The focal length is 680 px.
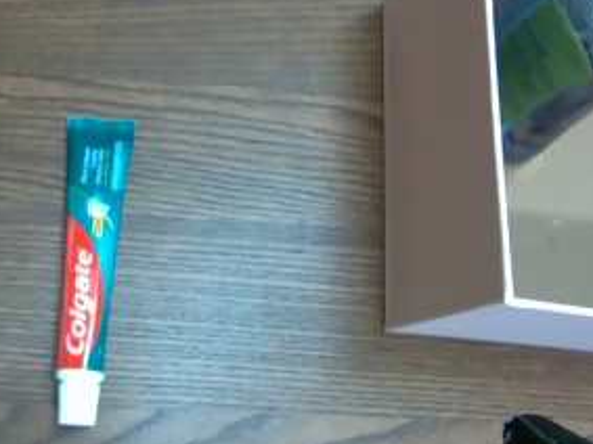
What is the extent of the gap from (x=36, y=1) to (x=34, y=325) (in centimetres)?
17.1

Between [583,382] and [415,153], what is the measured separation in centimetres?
14.4

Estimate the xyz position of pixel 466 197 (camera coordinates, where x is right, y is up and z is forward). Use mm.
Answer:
(65, 10, 283)

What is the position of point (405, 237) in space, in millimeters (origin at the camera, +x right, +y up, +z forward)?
(49, -7, 336)

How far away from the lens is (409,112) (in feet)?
1.134

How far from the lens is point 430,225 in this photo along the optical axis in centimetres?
31.0

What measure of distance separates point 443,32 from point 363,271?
119mm

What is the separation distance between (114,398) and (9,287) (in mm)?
70

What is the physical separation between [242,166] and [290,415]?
12.3cm

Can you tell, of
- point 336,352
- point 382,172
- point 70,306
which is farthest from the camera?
point 382,172

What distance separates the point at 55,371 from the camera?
0.967 ft

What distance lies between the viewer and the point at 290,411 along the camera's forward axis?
0.321 m

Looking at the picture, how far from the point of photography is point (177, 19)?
1.178 feet

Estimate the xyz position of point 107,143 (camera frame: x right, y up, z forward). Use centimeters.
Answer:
(-9.1, 3.8, 32.0)

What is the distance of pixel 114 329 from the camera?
30.8 centimetres

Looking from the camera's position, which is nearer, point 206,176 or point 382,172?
point 206,176

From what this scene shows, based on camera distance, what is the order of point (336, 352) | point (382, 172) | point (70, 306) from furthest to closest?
1. point (382, 172)
2. point (336, 352)
3. point (70, 306)

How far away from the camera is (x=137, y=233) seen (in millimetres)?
322

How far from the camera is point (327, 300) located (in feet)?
1.120

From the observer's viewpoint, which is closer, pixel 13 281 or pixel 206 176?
pixel 13 281

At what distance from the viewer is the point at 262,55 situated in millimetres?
368

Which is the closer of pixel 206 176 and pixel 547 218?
pixel 206 176

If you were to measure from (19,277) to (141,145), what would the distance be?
89 mm
